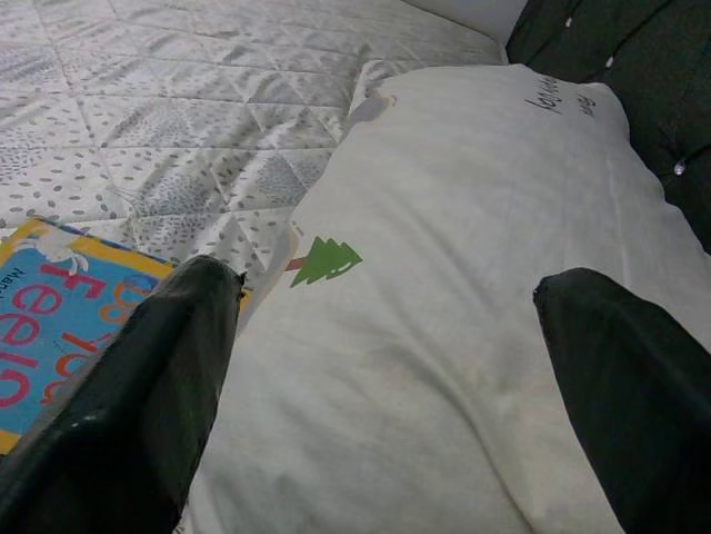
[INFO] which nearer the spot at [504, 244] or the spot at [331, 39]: the spot at [504, 244]
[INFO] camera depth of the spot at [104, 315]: 316mm
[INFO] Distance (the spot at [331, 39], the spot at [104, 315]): 723mm
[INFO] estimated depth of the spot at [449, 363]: 206mm
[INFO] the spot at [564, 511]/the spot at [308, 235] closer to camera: the spot at [564, 511]
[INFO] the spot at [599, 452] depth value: 79mm
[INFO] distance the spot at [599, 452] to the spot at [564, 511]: 115mm
